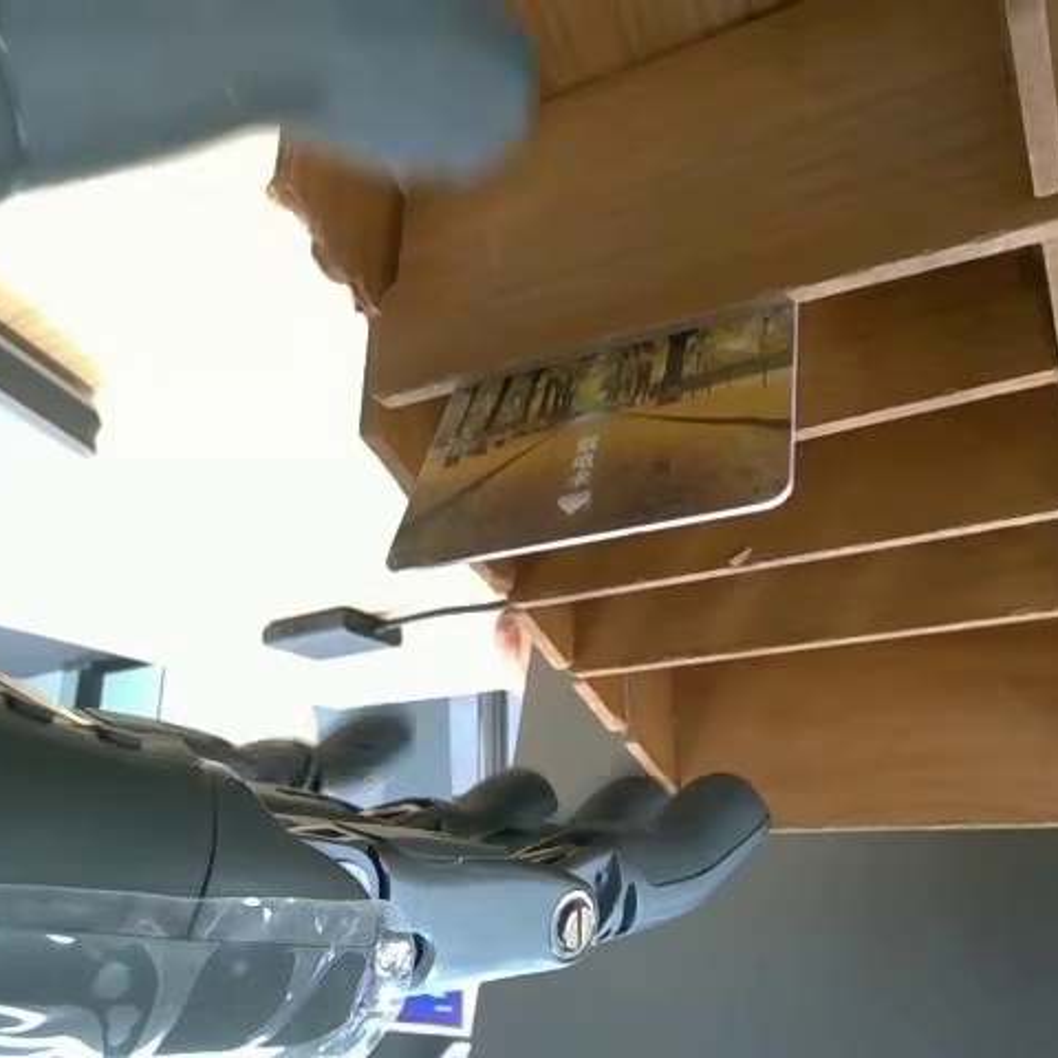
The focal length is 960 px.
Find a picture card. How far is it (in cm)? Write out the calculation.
Pixel: (600, 430)
Opposite edges: (407, 484), (790, 399)
Span in the image = √((790 − 407)² + (484 − 399)²) = 392 px
Physical span ≈ 5.7 cm
Distance from the camera = focal length × physical span / span in the image = 960 × 5.7 / 392 = 14.0 cm
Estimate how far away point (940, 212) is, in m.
0.12
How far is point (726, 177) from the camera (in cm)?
14.2
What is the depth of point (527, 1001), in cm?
34.6
